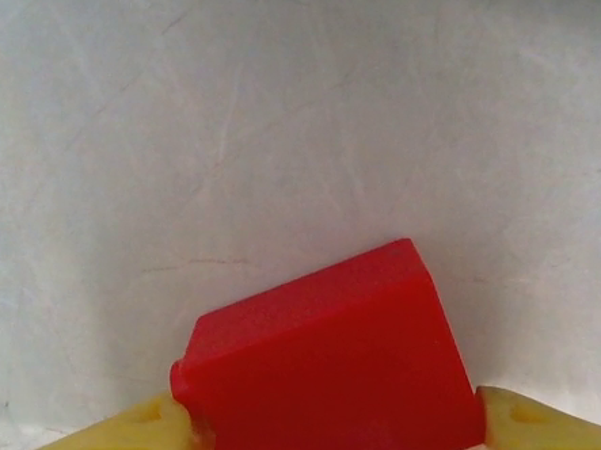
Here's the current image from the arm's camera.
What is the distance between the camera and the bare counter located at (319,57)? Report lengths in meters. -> Around 0.079 meters.
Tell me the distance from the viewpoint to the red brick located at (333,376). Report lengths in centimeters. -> Approximately 7.6 centimeters.
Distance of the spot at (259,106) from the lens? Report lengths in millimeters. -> Close to 81 millimeters.
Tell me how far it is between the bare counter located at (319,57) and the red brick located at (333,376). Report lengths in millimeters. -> Around 46 millimeters.
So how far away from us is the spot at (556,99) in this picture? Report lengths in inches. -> About 3.2 inches from the camera.
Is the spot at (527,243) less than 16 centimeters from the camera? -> Yes.
